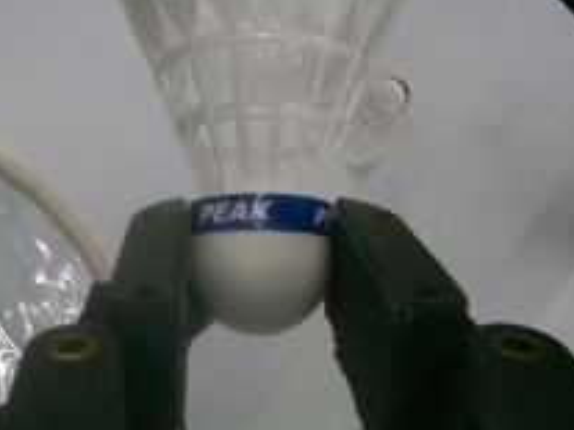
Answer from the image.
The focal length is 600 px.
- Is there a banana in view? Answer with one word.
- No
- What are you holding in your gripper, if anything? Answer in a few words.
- A shuttlecock
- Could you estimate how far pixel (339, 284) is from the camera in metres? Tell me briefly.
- The camera is 0.099 m from pixel (339, 284).
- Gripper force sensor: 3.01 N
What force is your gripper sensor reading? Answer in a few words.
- 3.01 N
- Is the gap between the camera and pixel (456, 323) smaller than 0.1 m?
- Yes
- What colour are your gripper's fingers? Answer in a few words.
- Dark green or black
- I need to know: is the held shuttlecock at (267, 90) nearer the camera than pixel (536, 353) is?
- No
